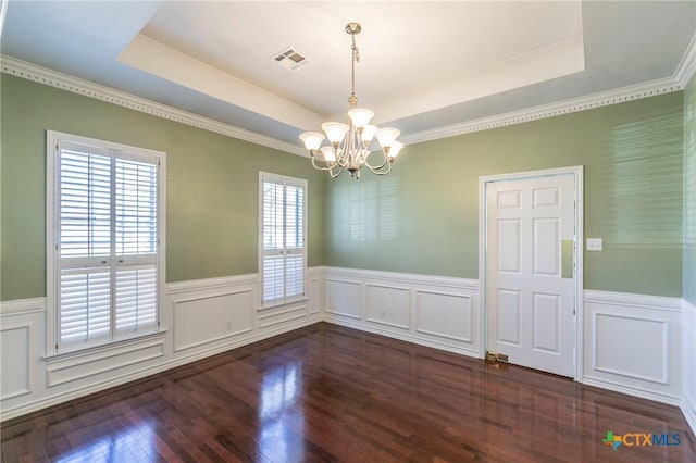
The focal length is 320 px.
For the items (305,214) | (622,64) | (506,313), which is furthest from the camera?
(305,214)

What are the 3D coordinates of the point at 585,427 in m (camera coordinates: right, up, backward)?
(1.82, -1.50, -2.47)

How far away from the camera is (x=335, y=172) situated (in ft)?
17.7

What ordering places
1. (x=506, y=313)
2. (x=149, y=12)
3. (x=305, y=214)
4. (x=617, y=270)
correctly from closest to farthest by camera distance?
(x=149, y=12)
(x=617, y=270)
(x=506, y=313)
(x=305, y=214)

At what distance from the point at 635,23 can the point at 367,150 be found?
1.93 m

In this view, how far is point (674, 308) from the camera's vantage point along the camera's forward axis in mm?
2797

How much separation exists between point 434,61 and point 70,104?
10.9 ft

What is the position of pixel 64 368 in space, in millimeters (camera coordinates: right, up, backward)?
(-2463, -1196, -2809)

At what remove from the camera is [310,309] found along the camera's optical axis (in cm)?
514

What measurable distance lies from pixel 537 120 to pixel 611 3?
1.60m

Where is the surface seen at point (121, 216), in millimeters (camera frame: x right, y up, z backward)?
(-2181, 141, -3107)

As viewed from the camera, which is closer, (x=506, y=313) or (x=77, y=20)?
(x=77, y=20)

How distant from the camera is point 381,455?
2.16m

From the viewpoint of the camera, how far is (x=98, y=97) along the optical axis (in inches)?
118

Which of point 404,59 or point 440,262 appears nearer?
point 404,59

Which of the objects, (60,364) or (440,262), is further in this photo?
(440,262)

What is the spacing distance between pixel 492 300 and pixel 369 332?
5.95 ft

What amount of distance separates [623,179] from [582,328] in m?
1.48

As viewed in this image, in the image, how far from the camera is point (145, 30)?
104 inches

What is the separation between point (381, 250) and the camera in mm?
4672

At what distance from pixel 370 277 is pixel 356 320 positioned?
2.35ft

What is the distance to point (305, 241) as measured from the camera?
5.01 meters

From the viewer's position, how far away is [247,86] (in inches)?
138
